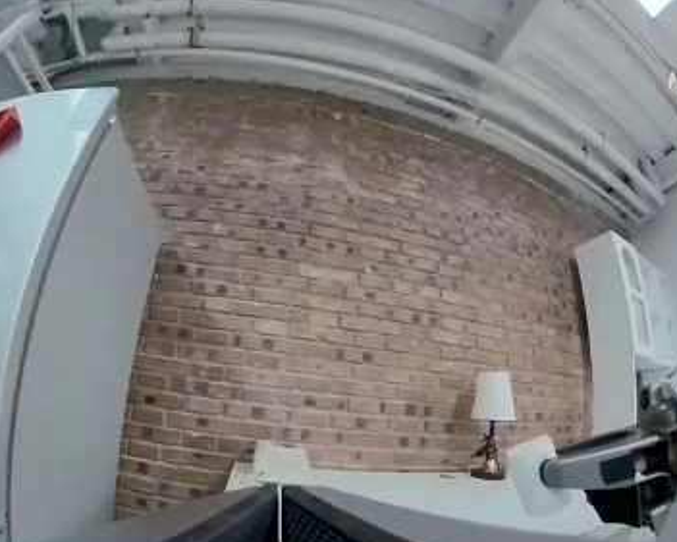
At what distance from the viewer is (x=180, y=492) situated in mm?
634

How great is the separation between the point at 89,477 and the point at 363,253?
3.789 feet

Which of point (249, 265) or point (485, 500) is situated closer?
point (485, 500)

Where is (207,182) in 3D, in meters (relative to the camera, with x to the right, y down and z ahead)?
(-0.511, -0.380, 1.118)

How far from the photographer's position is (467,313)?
1.22m

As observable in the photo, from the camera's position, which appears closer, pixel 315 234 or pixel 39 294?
pixel 39 294

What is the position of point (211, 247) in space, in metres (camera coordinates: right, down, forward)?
(-0.454, -0.099, 1.006)

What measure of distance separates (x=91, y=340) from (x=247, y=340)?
49.9cm

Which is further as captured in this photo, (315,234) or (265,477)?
(315,234)

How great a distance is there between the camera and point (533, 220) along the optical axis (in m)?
1.64

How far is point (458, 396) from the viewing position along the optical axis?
41.59 inches

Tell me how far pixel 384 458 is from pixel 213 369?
2.194 ft

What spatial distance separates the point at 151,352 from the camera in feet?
2.60

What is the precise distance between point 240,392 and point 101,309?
1.632 ft

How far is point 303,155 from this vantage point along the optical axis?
1307 mm

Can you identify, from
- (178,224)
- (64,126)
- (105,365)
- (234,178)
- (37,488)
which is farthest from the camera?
(234,178)

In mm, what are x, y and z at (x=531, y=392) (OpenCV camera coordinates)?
(902, 495, 1179)

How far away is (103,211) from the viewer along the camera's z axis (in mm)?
508

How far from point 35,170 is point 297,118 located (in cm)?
122.9

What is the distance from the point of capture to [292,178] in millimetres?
1233

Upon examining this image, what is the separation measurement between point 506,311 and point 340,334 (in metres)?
0.82

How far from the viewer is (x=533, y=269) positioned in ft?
4.84

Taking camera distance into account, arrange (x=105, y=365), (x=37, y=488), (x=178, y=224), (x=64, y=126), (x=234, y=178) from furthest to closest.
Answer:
1. (x=234, y=178)
2. (x=178, y=224)
3. (x=105, y=365)
4. (x=64, y=126)
5. (x=37, y=488)
